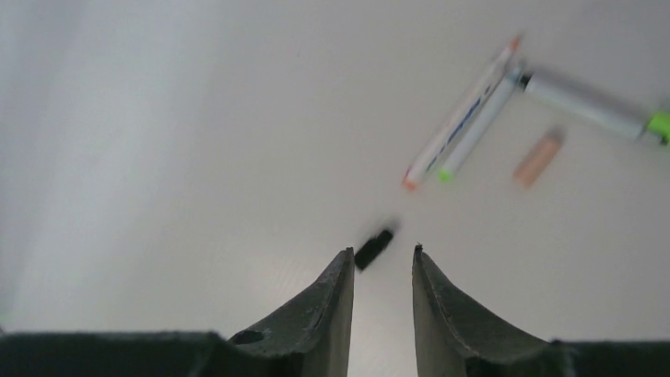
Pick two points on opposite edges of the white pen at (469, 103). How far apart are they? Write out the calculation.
True span ≈ 11.3 cm
Endpoints: (404, 186), (520, 39)
Span in pixels = √((520 - 404)² + (186 - 39)²) = 187 px
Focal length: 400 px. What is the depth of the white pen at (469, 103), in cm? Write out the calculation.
Distance = focal length · true span / span in pixels = 400 · 11.3 / 187 = 24.2 cm
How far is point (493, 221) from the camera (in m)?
0.251
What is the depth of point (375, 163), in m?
0.273
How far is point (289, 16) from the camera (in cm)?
28.5
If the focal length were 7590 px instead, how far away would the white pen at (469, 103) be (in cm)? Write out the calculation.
Distance = focal length · true span / span in pixels = 7590 · 11.3 / 187 = 458.6 cm
